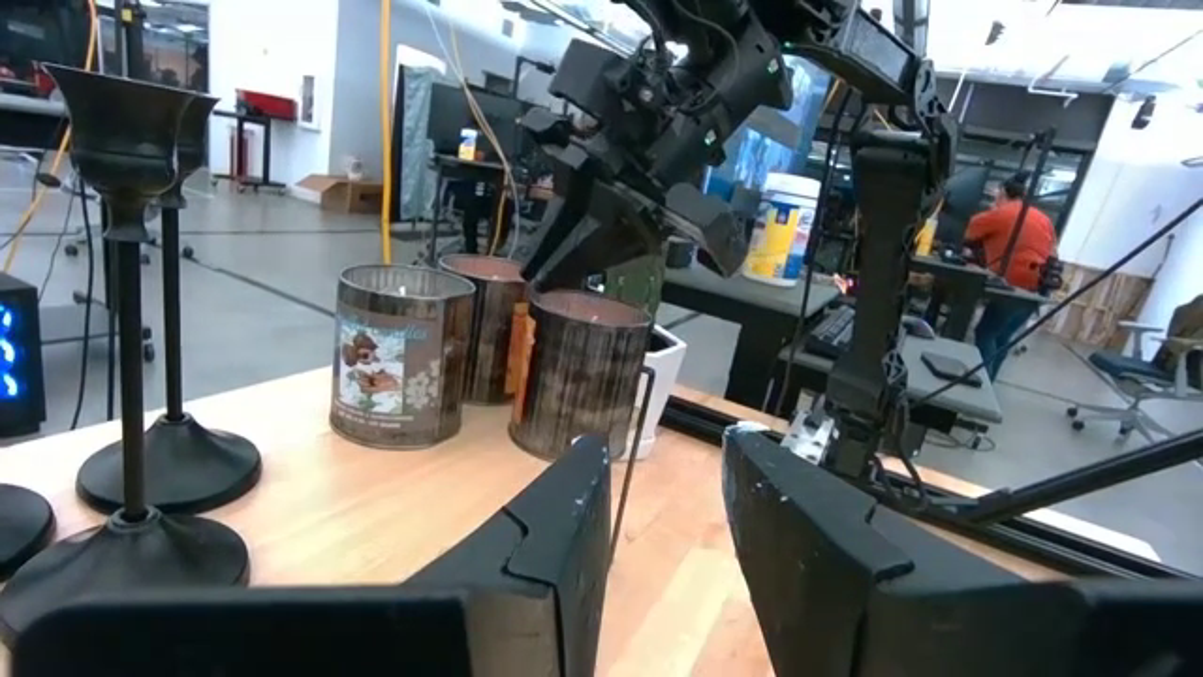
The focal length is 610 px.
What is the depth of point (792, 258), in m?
1.24
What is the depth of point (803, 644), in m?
0.07
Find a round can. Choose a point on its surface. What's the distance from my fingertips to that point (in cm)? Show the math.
Where the fingertips would meet: at (662, 451), depth: about 11.0 cm
Round can: at (403, 318), depth: about 31.6 cm
Ahead = object depth - fingertip depth = 31.6 - 11.0 = 20.6 cm
Right of the fingertips: about -11.6 cm
Down from the fingertips: about -3.3 cm
Total distance = sqrt(ahead^2 + right^2 + down^2) = sqrt(20.6^2 + (-11.6)^2 + (-3.3)^2) = 23.9 cm
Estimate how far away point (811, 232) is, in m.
1.22
